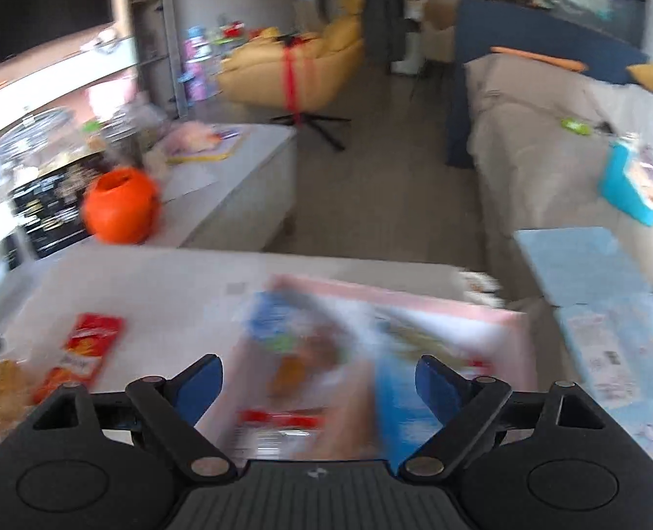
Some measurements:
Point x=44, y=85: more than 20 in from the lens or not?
Yes.

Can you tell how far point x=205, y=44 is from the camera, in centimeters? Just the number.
282.4

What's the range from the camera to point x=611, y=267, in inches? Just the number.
19.6

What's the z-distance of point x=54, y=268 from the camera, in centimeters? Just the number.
39.9

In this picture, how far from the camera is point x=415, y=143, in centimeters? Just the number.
199.1

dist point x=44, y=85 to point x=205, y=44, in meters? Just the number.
1.881

